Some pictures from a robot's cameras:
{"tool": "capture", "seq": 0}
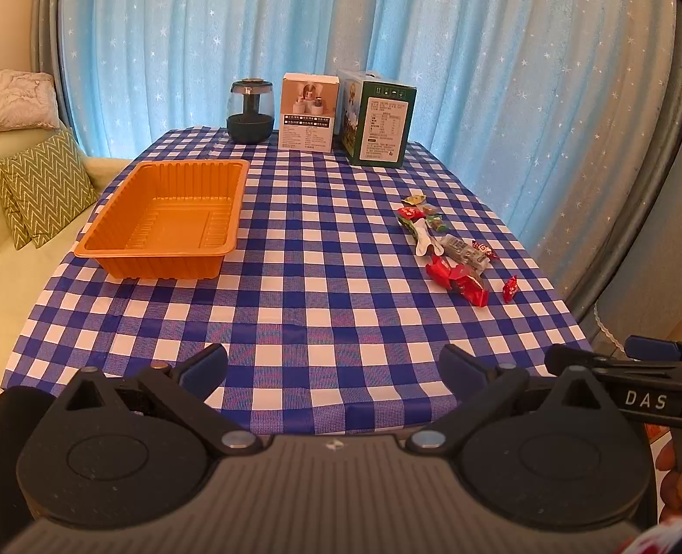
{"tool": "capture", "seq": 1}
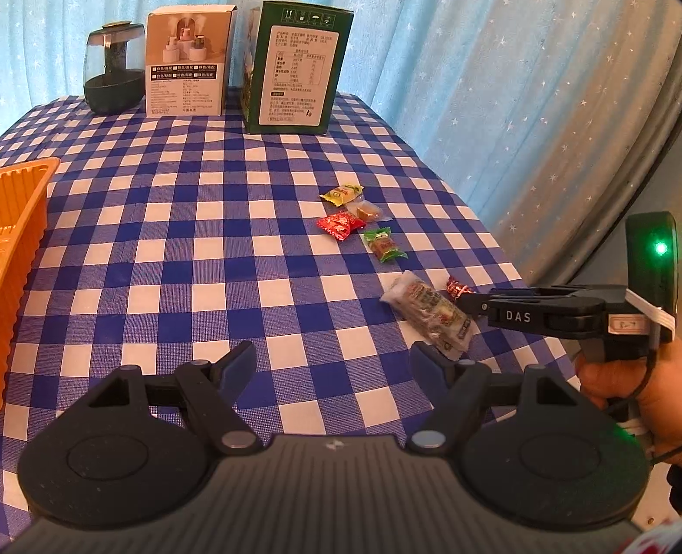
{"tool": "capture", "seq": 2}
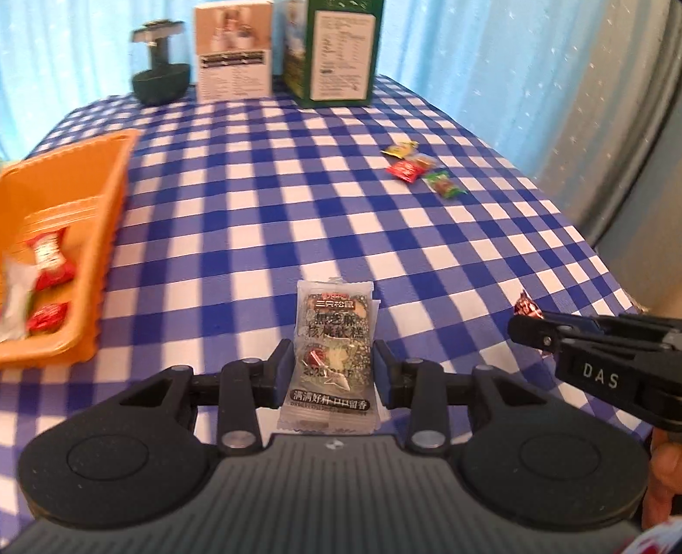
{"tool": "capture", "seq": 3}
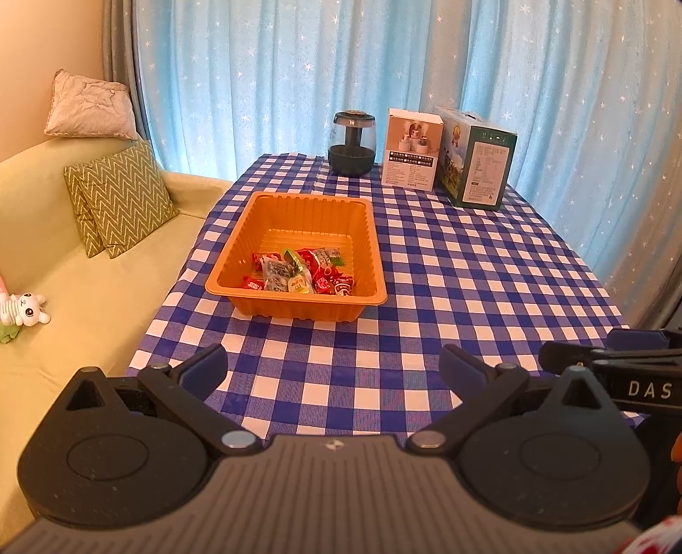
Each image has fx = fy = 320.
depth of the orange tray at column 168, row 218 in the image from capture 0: 18.9 inches
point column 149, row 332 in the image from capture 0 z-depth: 12.5 inches
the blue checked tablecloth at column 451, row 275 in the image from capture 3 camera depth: 20.7 inches
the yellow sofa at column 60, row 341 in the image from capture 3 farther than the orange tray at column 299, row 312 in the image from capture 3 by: 10.6 inches
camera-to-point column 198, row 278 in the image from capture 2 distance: 9.5 inches
